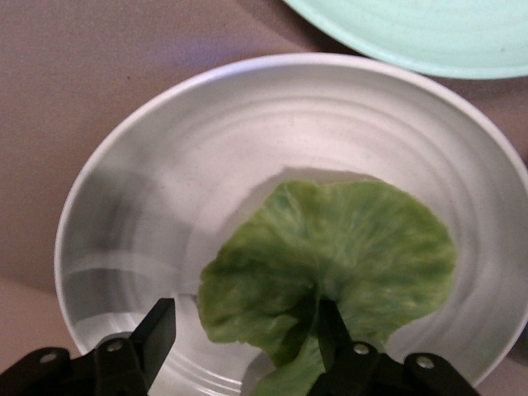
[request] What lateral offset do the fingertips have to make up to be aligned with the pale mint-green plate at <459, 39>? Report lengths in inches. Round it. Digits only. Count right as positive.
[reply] 3
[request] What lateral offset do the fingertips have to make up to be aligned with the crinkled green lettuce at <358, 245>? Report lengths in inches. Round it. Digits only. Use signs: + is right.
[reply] 2
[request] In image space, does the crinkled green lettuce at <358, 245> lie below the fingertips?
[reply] no
